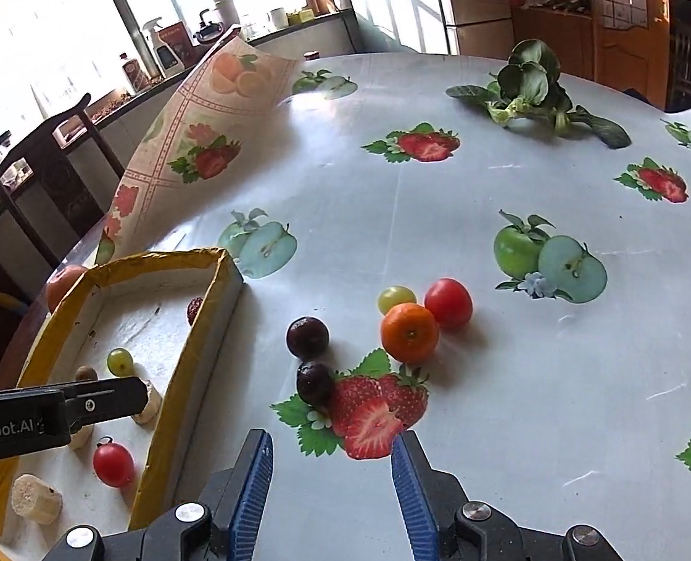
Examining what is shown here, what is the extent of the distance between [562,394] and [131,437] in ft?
0.972

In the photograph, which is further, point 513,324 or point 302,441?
point 513,324

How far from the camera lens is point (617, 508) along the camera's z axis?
0.131 meters

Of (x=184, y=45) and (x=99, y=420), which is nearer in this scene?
(x=99, y=420)

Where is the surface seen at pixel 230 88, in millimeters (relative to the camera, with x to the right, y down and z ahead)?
(-154, -274, 466)

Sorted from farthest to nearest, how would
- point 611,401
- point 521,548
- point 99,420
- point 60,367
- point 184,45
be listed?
point 184,45 > point 60,367 > point 611,401 > point 99,420 > point 521,548

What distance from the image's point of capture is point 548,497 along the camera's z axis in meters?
0.150

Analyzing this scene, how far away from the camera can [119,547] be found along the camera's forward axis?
56mm

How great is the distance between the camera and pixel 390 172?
345 mm

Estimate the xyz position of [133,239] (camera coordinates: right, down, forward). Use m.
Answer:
(-0.257, -0.059, 0.414)

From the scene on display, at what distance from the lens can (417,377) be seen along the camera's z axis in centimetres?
22.4

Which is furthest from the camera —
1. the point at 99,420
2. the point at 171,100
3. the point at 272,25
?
the point at 272,25

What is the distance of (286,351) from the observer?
0.261 m

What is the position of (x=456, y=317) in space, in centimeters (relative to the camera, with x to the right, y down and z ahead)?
(7.0, 2.2, 23.2)

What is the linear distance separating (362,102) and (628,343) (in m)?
0.379

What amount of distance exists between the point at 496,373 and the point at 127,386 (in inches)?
8.00

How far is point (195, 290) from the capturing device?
0.329 m

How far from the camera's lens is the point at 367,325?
0.261m

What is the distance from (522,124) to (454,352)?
0.292 metres

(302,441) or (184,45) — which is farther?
(184,45)

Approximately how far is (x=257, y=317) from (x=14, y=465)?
266mm

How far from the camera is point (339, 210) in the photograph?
33.6cm

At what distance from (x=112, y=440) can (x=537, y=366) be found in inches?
12.12
